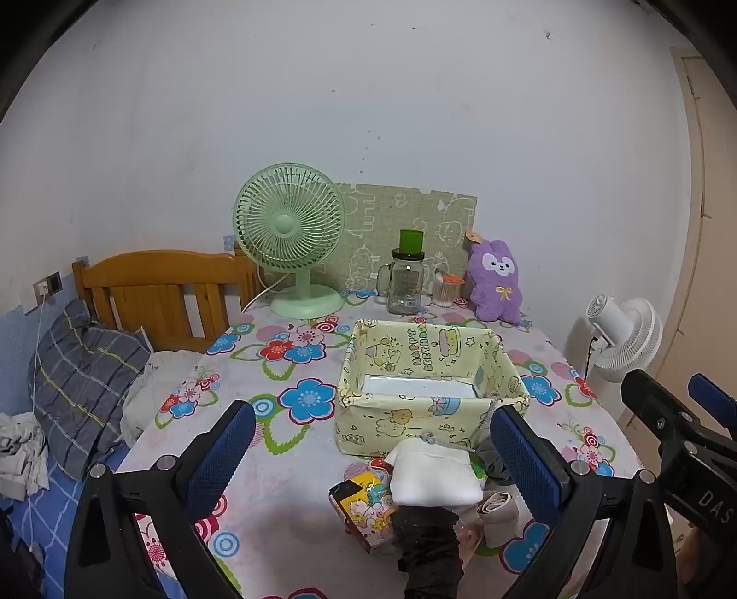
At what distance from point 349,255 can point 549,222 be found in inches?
23.17

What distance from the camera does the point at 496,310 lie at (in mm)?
622

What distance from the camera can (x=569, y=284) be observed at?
0.746 meters

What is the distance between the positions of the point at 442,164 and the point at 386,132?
0.535 ft

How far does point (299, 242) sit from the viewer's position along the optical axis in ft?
1.618

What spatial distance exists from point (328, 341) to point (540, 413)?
1.276ft

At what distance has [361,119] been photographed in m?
0.569

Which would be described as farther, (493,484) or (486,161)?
(486,161)

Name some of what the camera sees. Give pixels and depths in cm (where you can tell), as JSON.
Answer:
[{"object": "purple plush rabbit", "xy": [495, 280], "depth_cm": 62.5}, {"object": "bed", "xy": [170, 288], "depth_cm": 73.1}, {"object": "printed packet", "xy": [363, 506], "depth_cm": 21.9}, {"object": "black cloth", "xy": [428, 540], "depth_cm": 16.7}, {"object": "pale yellow fabric storage box", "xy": [353, 374]}, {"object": "green desk fan", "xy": [289, 239], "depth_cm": 48.5}]

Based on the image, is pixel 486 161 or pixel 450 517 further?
pixel 486 161

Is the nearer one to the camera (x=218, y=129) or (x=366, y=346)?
(x=366, y=346)

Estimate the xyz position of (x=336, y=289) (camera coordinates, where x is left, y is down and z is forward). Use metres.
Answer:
(0.097, -0.089, 0.773)

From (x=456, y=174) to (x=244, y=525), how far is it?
79.0cm

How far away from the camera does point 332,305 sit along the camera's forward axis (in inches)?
25.19

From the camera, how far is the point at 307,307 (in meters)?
0.615

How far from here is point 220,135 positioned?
56.5 centimetres

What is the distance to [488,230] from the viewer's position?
69.0 cm

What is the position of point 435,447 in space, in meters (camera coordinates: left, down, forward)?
(-0.063, 0.122, 0.252)
